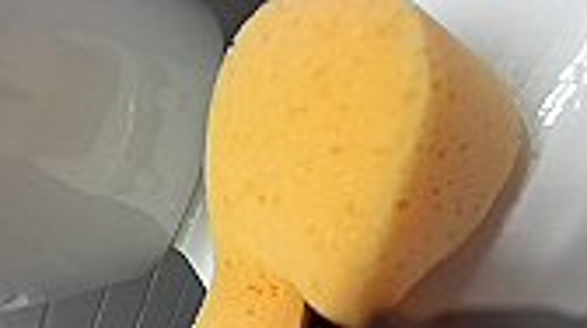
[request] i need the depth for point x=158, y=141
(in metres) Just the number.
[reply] 0.281
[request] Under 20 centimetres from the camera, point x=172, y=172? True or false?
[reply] false
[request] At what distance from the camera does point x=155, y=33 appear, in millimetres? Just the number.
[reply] 265
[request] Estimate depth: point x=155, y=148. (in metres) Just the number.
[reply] 0.281
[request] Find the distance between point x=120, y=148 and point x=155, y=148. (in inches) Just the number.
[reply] 1.2
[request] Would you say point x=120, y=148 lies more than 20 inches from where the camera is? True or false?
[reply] false
